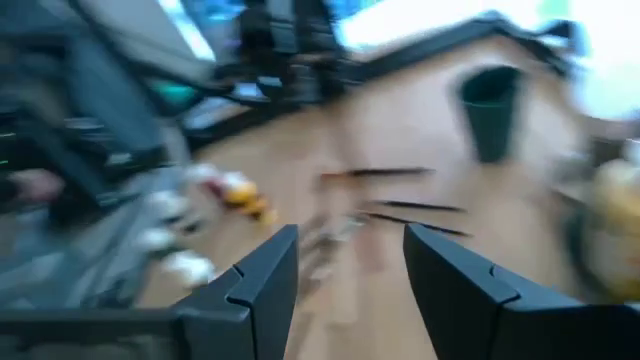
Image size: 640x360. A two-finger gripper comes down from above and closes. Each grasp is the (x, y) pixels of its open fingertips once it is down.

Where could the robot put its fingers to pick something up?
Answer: [[450, 110], [532, 98]]

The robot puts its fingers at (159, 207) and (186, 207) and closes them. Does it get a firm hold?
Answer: Yes

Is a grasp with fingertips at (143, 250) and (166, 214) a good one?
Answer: No

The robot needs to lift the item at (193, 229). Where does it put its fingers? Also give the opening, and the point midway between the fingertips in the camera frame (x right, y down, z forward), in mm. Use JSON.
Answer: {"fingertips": [[166, 226], [177, 193]], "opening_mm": 73, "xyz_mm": [-250, 47, 523]}

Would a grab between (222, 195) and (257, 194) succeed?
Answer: Yes

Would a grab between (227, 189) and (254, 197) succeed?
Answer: Yes

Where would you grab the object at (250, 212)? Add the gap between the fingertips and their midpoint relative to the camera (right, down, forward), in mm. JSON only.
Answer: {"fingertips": [[224, 206], [255, 181]], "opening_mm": 57, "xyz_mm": [-129, 21, 484]}

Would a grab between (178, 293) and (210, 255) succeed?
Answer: Yes

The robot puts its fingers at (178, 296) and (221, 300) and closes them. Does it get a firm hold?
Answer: No

